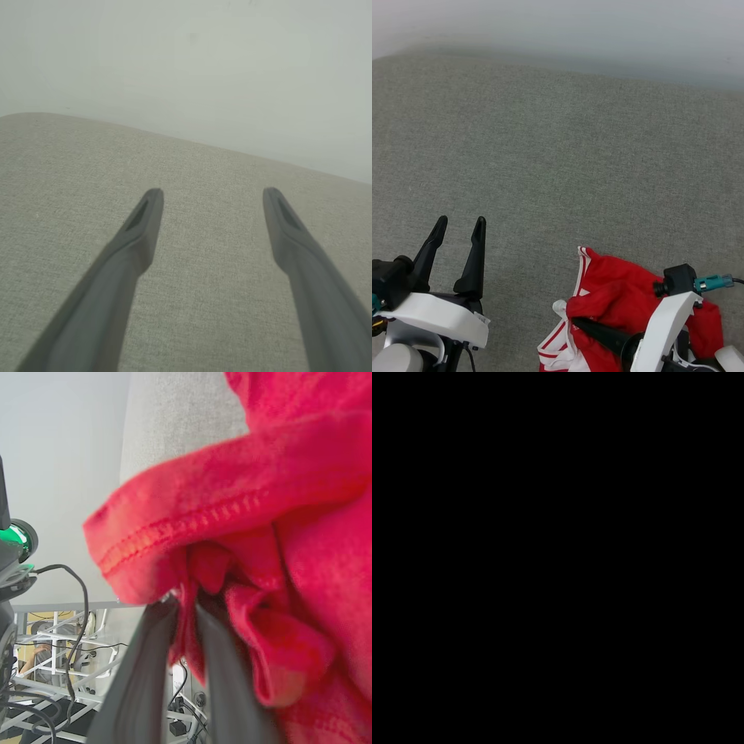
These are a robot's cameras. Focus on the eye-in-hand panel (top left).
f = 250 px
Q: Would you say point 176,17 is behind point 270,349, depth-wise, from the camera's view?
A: yes
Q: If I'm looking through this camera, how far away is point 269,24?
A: around 48.7 cm
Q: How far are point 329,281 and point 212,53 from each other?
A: around 56.8 cm
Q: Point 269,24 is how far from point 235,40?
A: around 7.5 cm
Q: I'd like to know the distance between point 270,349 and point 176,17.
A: around 57.6 cm
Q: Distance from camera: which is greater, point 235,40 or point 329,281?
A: point 235,40
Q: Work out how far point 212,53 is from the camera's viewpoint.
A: around 53.5 cm
